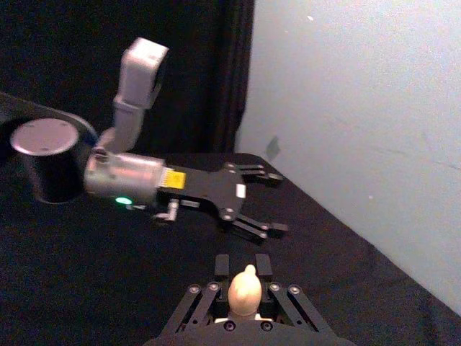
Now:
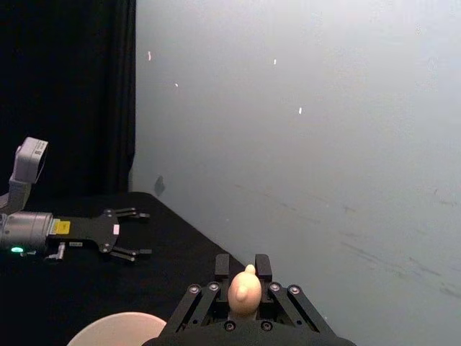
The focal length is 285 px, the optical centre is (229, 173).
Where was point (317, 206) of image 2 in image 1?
out of view
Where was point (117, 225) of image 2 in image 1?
[241, 186]
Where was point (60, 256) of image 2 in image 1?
[171, 218]
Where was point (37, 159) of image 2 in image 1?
[152, 67]
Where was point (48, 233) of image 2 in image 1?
[159, 185]
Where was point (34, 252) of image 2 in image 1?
[142, 207]
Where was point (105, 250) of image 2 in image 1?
[227, 217]
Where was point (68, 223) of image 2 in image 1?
[181, 174]
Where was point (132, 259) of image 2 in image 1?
[263, 234]
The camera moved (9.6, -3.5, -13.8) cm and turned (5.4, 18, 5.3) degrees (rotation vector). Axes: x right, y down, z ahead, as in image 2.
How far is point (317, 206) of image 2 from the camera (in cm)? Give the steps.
Same point in image 1: out of view, so can't triangulate
Estimated depth ≈ 50.4 cm
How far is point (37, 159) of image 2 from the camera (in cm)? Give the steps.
Same point in image 1: (152, 67)
Lens distortion: small
With the camera's turn undone = (152, 67) rotated by (-5.4, -18, -5.3) degrees = (38, 96)
Shift in y = 96 − 159 = -63 px
Pixels from centre = 96 − 173 = -77 px
Depth = (focal length × move down − pixels from centre × move ahead) ÷ shift = (285 × (-3.5) − (-77) × (-13.8)) ÷ (-63) = (-997.5 − 1062.6) ÷ (-63) = -2060.1 ÷ (-63) = 32.7 cm
